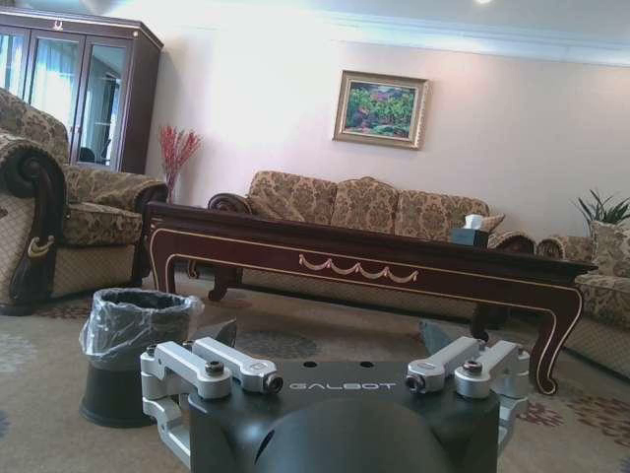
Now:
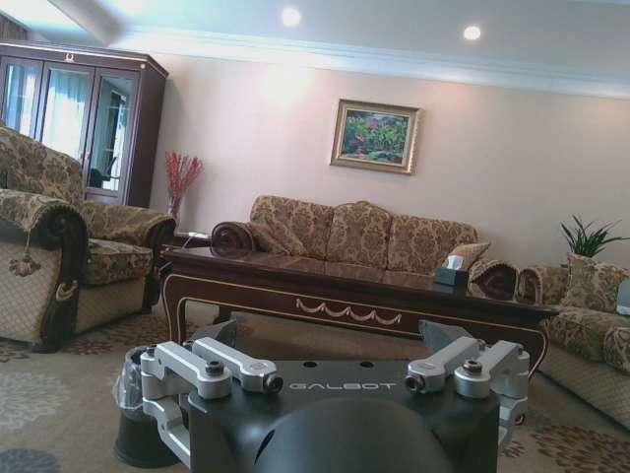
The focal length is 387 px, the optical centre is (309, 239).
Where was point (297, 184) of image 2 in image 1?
[299, 160]
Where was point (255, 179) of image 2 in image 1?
[254, 155]
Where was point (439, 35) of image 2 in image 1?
[449, 0]
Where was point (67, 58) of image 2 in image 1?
[55, 26]
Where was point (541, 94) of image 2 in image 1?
[556, 63]
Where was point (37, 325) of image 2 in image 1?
[6, 283]
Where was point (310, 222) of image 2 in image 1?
[312, 197]
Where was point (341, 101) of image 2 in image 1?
[344, 72]
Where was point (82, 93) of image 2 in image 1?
[72, 62]
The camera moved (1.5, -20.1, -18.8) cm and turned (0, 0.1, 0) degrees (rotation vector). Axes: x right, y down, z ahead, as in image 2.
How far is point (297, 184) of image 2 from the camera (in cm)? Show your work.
In image 1: (299, 160)
Lens distortion: small
With the camera's turn undone = (299, 160) rotated by (0, -0.1, 0) degrees = (298, 160)
Parallax in y = 160 - 184 = -24 px
Pixels from centre = 160 - 239 = -79 px
Depth = (focal length * move down - pixels from centre * move ahead) / parallax = (387 * (-20.1) - (-79) * (-18.8)) / (-24) = (-7778.7 - 1485.2) / (-24) = -9263.9 / (-24) = 386.0 cm
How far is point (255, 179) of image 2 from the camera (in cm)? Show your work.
In image 1: (254, 155)
Lens distortion: small
With the camera's turn undone = (254, 155) rotated by (0, -0.1, 0) degrees = (253, 155)
Parallax in y = 155 - 179 = -24 px
Pixels from centre = 155 - 239 = -84 px
Depth = (focal length * move down - pixels from centre * move ahead) / parallax = (387 * (-20.1) - (-84) * (-18.8)) / (-24) = (-7778.7 - 1579.2) / (-24) = -9357.9 / (-24) = 389.9 cm
